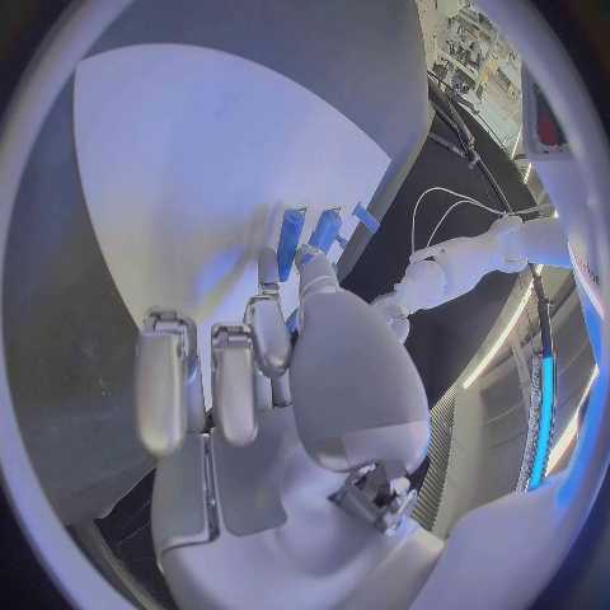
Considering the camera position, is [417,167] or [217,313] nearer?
[217,313]

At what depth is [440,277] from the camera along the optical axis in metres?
0.304

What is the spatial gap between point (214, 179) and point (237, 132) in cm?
2.2

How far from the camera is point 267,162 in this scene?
89 mm

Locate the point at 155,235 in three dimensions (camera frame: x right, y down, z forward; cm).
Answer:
(-6.8, -2.6, 6.3)

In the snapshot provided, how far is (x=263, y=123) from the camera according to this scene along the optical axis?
2.76 inches

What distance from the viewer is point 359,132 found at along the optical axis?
0.134 meters

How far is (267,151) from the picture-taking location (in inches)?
3.30

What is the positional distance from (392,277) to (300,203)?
2.475 feet

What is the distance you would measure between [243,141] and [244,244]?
61mm

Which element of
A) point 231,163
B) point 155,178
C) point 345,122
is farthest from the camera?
point 345,122

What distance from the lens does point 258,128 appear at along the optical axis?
0.070m

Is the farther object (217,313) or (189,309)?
(217,313)

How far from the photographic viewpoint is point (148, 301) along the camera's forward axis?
7.9 centimetres

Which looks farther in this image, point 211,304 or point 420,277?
point 420,277

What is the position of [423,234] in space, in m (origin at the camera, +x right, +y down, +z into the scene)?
(0.530, -0.239, 0.592)

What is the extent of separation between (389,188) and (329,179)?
39.1 cm

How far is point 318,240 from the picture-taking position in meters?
0.159

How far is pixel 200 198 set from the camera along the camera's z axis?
0.072 m

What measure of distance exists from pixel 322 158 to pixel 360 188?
13.2cm

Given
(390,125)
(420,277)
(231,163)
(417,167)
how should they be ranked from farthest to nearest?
(417,167)
(420,277)
(390,125)
(231,163)

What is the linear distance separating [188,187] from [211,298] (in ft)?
0.253

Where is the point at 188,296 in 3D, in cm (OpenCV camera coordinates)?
(-7.6, -0.5, 10.6)
